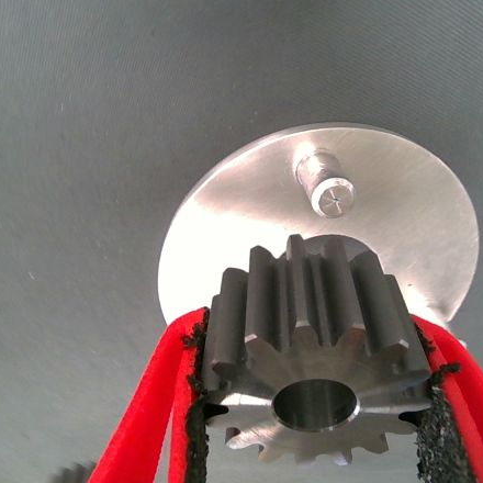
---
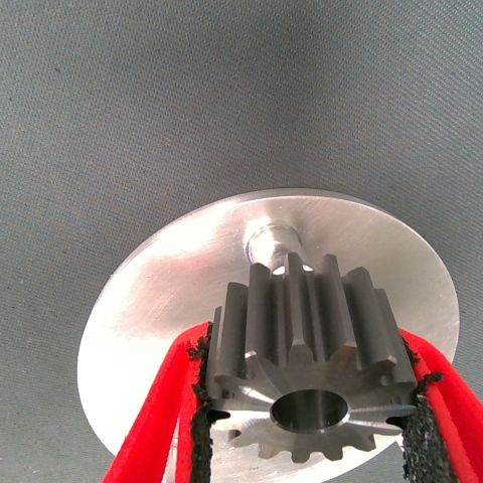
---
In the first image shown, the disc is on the right.
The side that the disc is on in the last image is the left.
